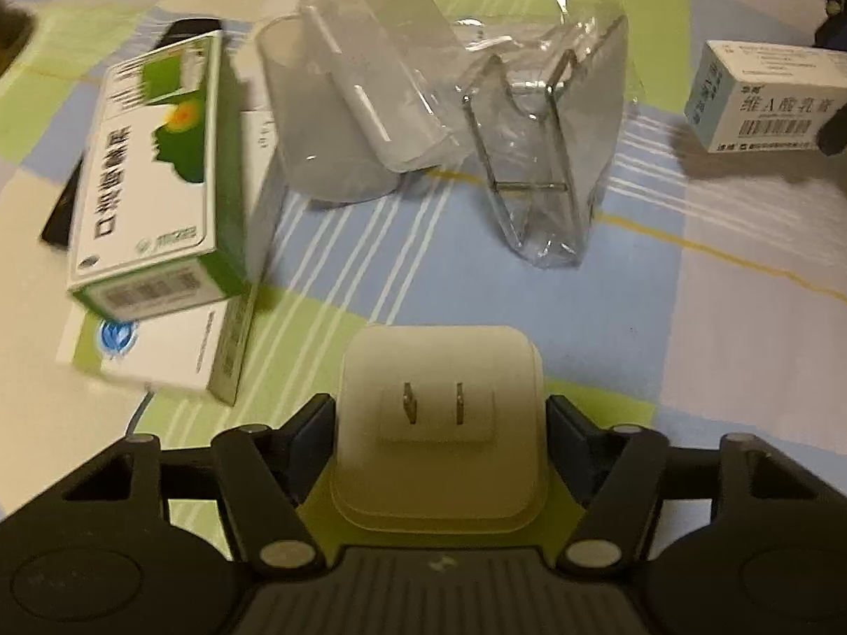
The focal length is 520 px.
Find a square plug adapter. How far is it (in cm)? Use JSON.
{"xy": [440, 427], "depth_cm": 13.2}
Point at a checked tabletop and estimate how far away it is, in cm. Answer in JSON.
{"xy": [769, 336], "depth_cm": 17.6}
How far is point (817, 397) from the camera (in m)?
0.162
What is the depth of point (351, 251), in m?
0.198
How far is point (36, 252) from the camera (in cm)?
20.1
